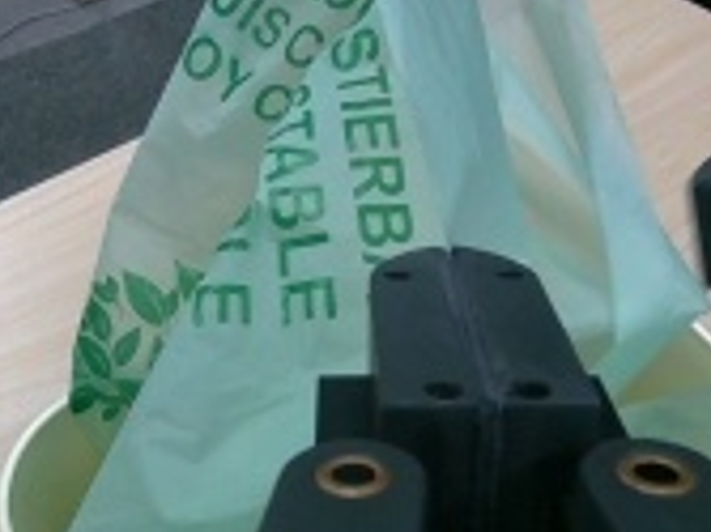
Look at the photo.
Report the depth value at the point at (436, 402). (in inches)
3.2
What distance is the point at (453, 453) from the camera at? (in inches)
3.2
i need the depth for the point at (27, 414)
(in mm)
364
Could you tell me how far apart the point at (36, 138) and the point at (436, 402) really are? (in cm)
149.8
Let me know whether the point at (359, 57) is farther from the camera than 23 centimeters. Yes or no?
No.
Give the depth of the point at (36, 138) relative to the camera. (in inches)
58.0
